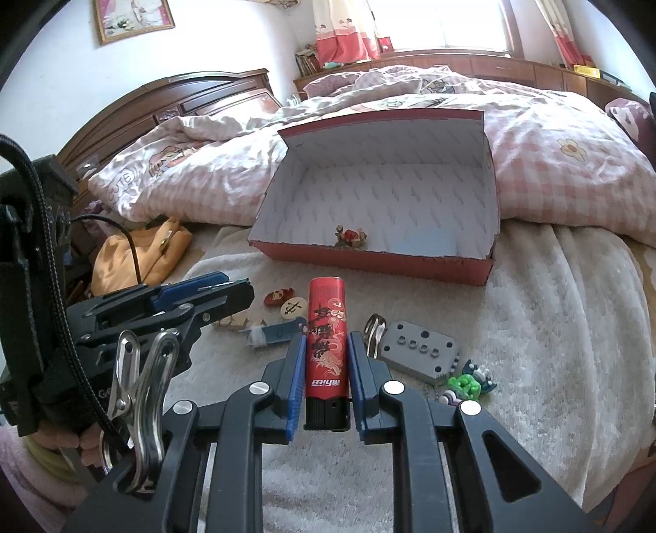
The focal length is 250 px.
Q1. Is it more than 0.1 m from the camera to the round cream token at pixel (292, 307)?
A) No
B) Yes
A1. B

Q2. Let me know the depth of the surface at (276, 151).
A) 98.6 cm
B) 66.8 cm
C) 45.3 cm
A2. C

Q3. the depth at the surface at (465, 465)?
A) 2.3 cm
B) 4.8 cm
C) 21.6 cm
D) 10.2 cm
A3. B

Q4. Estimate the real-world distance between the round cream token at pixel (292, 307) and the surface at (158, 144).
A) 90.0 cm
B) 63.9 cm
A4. A

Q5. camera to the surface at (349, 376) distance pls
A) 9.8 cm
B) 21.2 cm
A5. A

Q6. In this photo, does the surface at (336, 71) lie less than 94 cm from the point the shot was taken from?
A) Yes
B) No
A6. B

